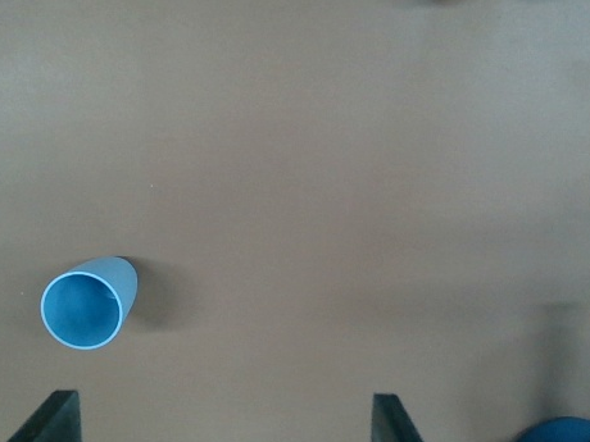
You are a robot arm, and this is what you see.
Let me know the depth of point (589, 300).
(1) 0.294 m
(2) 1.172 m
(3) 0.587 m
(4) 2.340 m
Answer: (3)
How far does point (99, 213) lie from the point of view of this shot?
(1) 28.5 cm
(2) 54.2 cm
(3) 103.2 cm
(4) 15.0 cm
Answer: (2)
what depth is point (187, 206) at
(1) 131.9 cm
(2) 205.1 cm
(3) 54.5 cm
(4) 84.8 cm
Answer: (3)
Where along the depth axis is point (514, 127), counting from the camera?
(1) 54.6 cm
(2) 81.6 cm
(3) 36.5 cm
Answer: (1)
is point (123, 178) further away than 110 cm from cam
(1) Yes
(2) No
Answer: (2)
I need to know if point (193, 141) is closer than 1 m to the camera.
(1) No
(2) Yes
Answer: (2)
